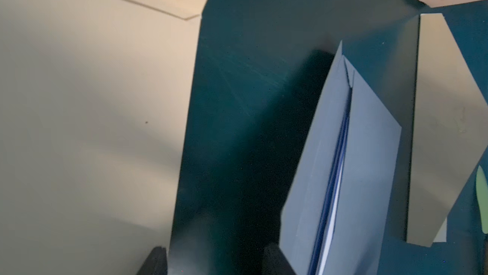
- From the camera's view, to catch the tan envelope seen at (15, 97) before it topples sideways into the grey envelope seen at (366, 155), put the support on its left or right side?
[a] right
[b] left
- a
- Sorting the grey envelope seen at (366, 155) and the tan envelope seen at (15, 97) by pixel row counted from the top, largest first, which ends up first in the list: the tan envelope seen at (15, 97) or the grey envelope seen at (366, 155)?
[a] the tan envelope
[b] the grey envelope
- b
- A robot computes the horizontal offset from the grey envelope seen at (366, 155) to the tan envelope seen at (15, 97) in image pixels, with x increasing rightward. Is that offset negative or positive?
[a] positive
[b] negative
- b
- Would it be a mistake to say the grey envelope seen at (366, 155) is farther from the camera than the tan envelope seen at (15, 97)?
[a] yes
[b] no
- b
